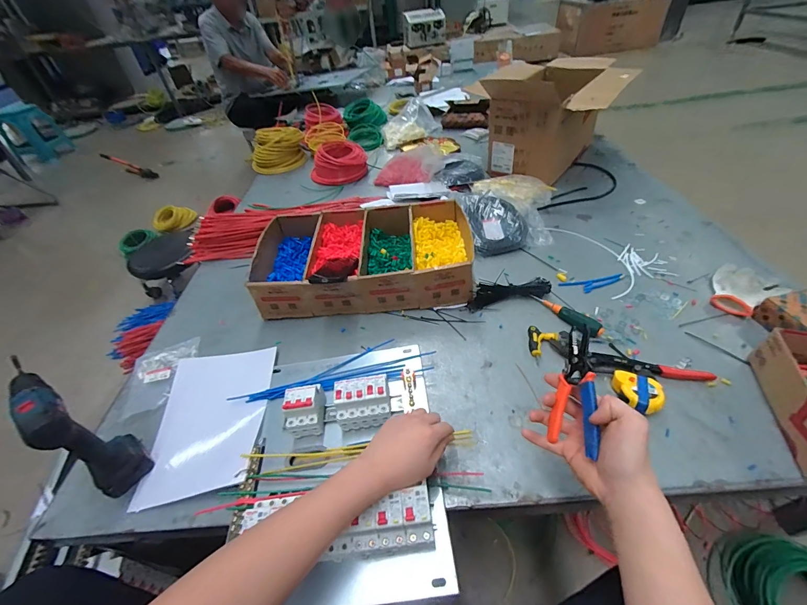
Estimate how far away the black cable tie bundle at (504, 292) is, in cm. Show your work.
Endpoints: (467, 303), (551, 285)
Physical size ~ 20.1 cm
Apparent size = sqrt((551 - 467)**2 + (303 - 285)**2) = 86 px
Focal length ~ 350 px
Distance from the camera = focal length * physical size / apparent size = 350 * 20.1 / 86 = 81.8 cm
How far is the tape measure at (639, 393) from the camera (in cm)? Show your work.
Endpoints: (613, 373), (663, 406)
Physical size ~ 10.5 cm
Apparent size = sqrt((663 - 613)**2 + (406 - 373)**2) = 60 px
Distance from the camera = focal length * physical size / apparent size = 350 * 10.5 / 60 = 61.2 cm
